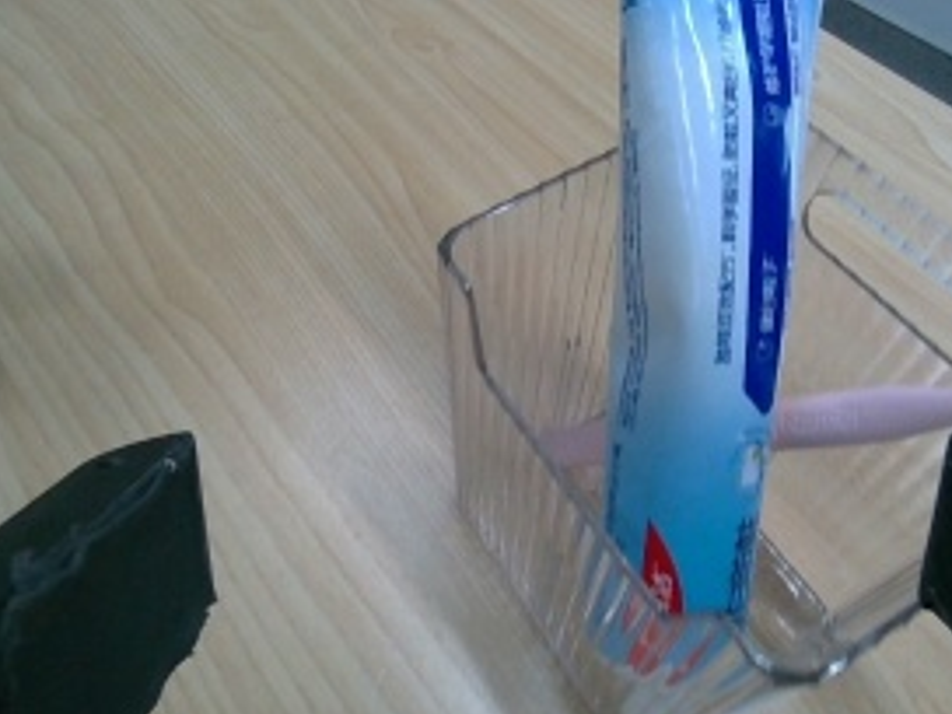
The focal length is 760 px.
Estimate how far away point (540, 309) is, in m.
0.199
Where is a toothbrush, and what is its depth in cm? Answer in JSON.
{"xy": [869, 414], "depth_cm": 16.8}
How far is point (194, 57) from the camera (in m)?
0.371
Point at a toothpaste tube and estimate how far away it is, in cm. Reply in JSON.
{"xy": [715, 50], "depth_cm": 14.7}
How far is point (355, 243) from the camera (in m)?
0.305
